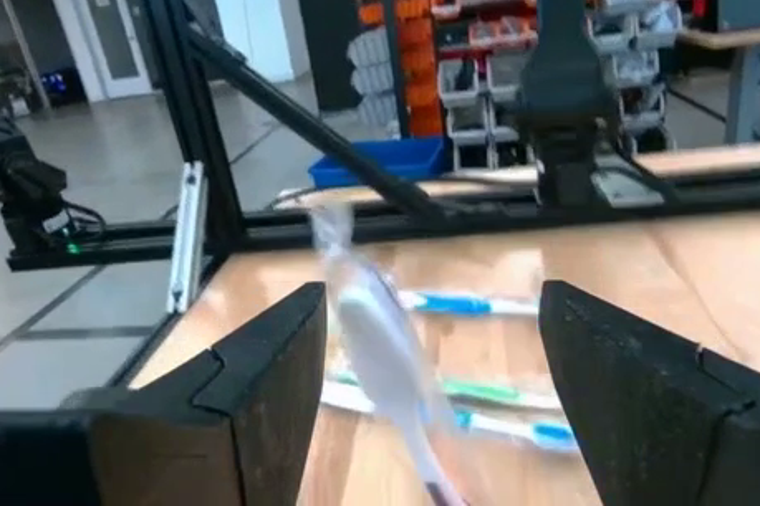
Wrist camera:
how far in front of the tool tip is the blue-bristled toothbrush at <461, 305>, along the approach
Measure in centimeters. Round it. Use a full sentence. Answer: The forward offset of the blue-bristled toothbrush at <461, 305> from the gripper's fingertips along the approach axis is 27 centimeters.
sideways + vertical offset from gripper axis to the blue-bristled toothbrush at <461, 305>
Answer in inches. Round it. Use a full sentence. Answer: Aligning the claw with the blue-bristled toothbrush at <461, 305> in the gripper frame takes 2 inches to the right and 6 inches down.
